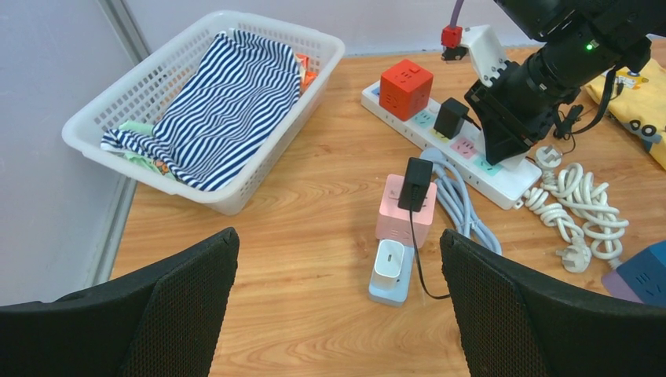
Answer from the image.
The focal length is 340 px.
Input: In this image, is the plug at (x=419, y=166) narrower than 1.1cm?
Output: no
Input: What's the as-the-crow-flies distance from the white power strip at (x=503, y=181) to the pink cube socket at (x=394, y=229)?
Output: roughly 19.0cm
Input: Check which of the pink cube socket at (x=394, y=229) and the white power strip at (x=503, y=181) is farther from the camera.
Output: the white power strip
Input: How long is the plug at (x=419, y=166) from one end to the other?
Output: roughly 5.3cm
